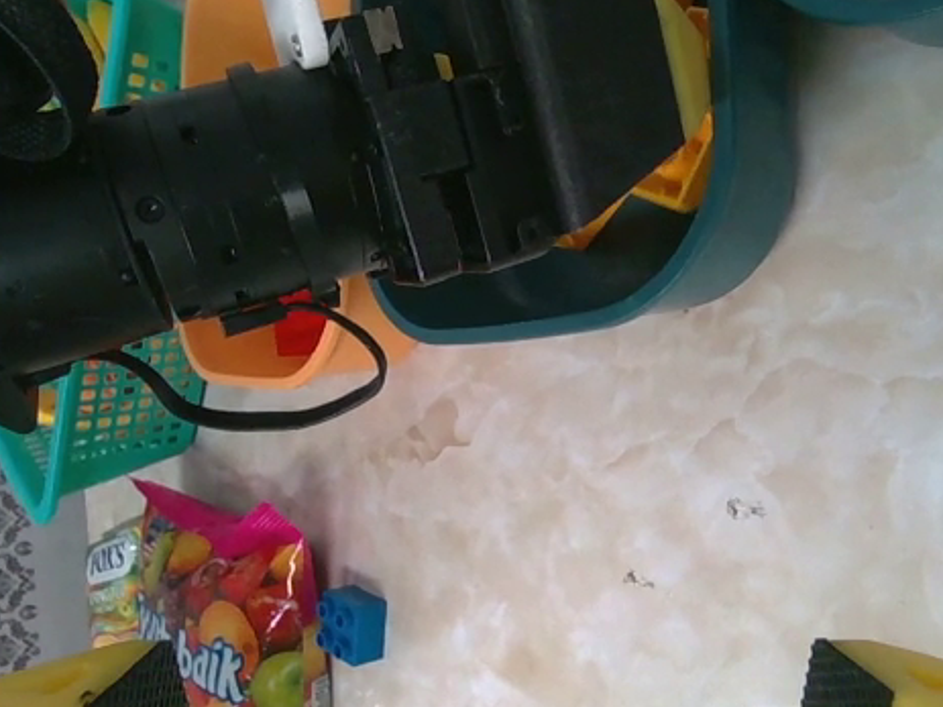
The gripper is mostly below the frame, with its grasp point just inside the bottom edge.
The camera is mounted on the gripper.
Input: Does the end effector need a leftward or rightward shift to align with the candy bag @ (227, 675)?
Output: left
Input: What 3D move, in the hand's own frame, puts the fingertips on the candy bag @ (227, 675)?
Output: left 5.7 inches / down 10.4 inches / forward 10.0 inches
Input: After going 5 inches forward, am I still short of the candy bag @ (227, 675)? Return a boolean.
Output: true
